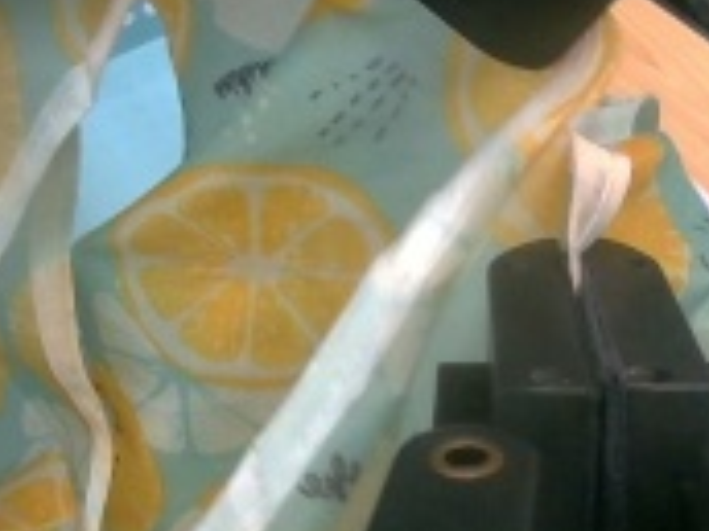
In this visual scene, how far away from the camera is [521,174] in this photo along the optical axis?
12.5 cm

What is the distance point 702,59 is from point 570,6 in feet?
1.38

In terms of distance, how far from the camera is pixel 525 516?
2.43 inches

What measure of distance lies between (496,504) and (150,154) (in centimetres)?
43.3

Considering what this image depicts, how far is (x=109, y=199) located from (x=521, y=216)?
0.36 meters

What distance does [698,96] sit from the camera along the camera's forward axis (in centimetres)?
47.5

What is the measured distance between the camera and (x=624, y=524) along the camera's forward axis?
0.08m

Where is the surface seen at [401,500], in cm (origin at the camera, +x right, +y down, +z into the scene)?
(0.4, 1.7, 6.5)

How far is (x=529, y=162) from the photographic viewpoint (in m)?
0.12

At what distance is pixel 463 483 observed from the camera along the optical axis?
6.6 centimetres

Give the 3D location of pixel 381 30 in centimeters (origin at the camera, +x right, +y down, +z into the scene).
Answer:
(0.5, -4.1, 15.7)

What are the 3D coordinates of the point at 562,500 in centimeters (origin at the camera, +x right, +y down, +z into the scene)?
(1.8, 2.1, 7.7)

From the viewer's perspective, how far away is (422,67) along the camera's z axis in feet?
0.49

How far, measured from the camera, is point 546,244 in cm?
11.8

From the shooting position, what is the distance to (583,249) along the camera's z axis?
0.11m
